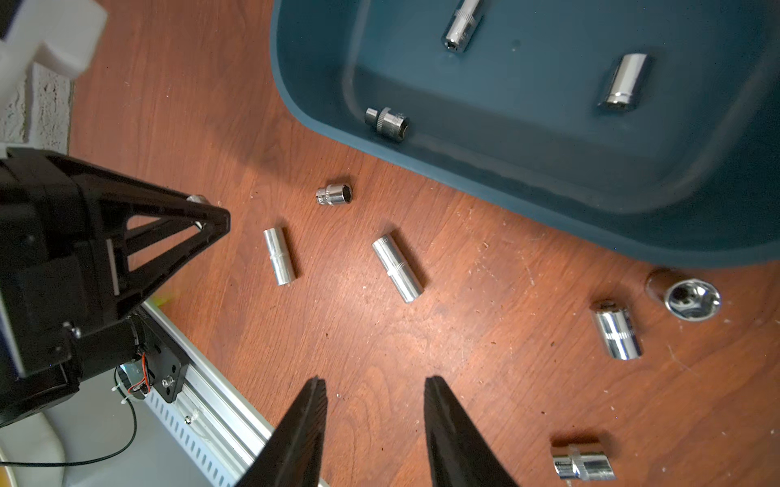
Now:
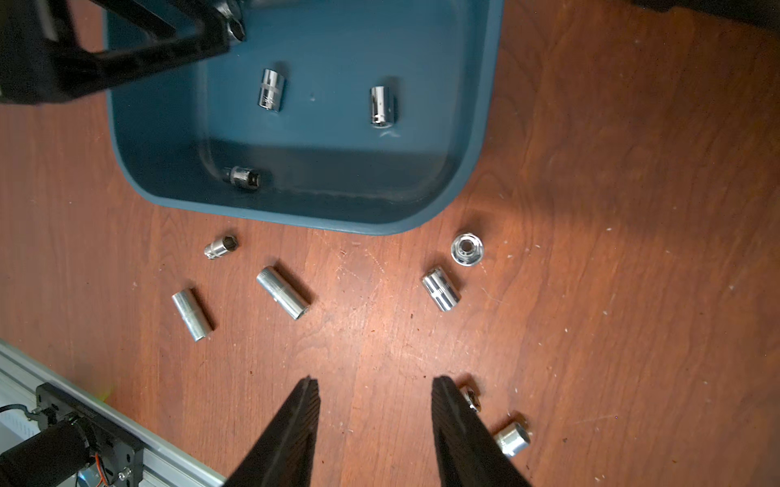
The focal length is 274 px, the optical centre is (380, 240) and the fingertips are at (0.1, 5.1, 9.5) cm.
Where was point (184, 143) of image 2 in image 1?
[331, 62]
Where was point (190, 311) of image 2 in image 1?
[279, 252]
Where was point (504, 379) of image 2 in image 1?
[653, 452]
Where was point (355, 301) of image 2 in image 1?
[482, 304]
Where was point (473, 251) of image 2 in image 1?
[689, 301]
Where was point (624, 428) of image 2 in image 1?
out of view
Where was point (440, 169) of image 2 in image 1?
[680, 196]
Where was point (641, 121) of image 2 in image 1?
out of view
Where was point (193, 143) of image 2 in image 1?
[339, 66]
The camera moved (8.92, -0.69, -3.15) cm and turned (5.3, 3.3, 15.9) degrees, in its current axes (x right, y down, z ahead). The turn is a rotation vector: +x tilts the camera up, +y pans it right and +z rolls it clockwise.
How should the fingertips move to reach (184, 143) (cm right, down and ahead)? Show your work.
Match in image 1: (331, 62)
Lens distortion: small
With the camera's turn undone = (331, 62) rotated by (-5.3, -3.3, -15.9) degrees = (275, 114)
Disparity in x = 275 − 184 = 91 px
Pixels from centre = 275 − 380 = -105 px
Depth = (focal length × move right − pixels from centre × move ahead) ÷ disparity = (274 × 8.92 − (-105) × (-3.15)) ÷ 91 = (2444.08 − 330.75) ÷ 91 = 2113.33 ÷ 91 = 23.2 cm
Right of the camera ≈ -16.6 cm
Down from the camera ≈ -7.7 cm
From the fingertips = (right, down, depth) − fingertips = (-16.6, -7.7, 23.2) − (0.1, 5.1, 9.5) = (-16.7, -12.8, 13.7) cm
Is that point where the fingertips would close? no
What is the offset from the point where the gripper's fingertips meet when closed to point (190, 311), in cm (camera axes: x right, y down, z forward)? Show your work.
Match in image 1: (279, 252)
Lens distortion: small
With the camera's turn undone = (279, 252) rotated by (-5.3, -3.3, -15.9) degrees = (270, 308)
Disparity in x = 270 − 190 = 80 px
Pixels from centre = 270 − 380 = -110 px
Depth = (focal length × move right − pixels from centre × move ahead) ÷ disparity = (274 × 8.92 − (-110) × (-3.15)) ÷ 80 = (2444.08 − 346.5) ÷ 80 = 2097.58 ÷ 80 = 26.2 cm
Right of the camera ≈ -18.2 cm
Down from the camera ≈ 6.3 cm
From the fingertips = (right, down, depth) − fingertips = (-18.2, 6.3, 26.2) − (0.1, 5.1, 9.5) = (-18.3, 1.2, 16.7) cm
Is that point where the fingertips would close? no
